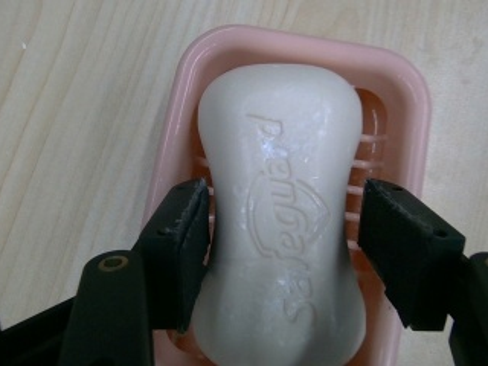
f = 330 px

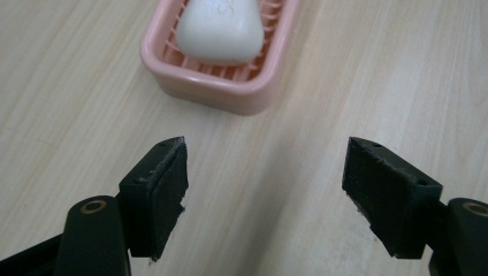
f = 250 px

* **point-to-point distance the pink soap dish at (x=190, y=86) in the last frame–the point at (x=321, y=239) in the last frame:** 12.1 centimetres
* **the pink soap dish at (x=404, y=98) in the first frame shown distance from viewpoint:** 10.6 centimetres
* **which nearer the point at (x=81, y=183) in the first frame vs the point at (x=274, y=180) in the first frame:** the point at (x=274, y=180) in the first frame
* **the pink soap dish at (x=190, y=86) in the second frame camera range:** 15.1 centimetres
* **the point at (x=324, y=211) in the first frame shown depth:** 8.9 centimetres
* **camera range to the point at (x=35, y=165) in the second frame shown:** 16.9 centimetres
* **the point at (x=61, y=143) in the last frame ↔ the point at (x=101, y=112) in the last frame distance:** 3.4 centimetres
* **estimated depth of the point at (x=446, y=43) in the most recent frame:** 17.3 centimetres
